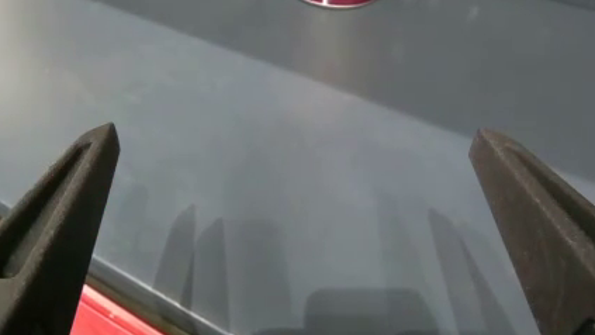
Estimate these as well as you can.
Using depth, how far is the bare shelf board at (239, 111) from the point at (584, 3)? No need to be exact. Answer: The real-world distance between the bare shelf board at (239, 111) and the point at (584, 3) is approximately 0.25 meters.
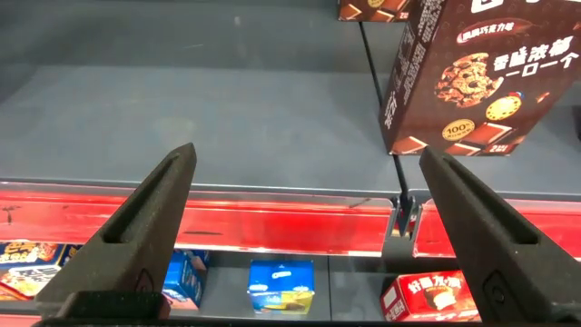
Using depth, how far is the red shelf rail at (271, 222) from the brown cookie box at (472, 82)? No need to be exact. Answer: The real-world distance between the red shelf rail at (271, 222) and the brown cookie box at (472, 82) is approximately 0.15 meters.
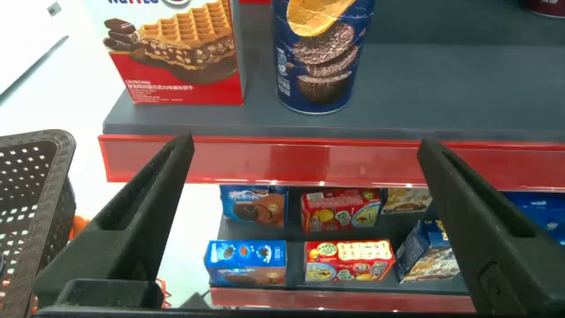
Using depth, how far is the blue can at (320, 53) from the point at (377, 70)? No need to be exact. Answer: The real-world distance between the blue can at (320, 53) and the point at (377, 70) is approximately 0.10 meters.
